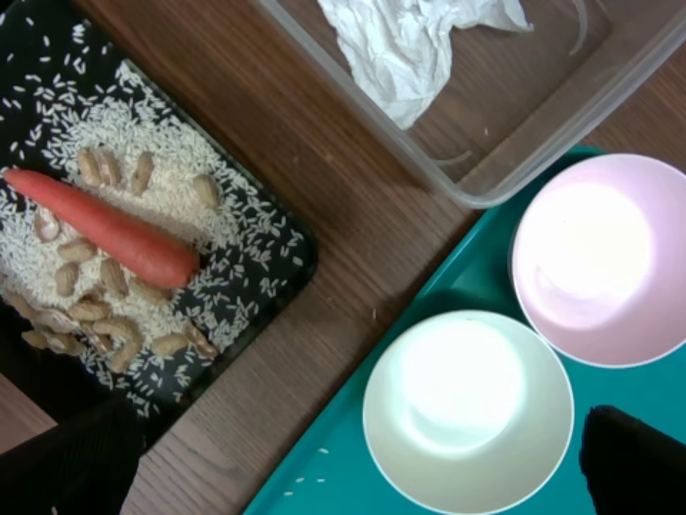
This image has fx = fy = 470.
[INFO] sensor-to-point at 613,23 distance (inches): 11.3
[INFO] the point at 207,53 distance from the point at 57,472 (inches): 11.1
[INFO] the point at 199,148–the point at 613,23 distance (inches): 10.9
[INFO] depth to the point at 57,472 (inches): 2.8
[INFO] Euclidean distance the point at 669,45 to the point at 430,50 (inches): 4.9
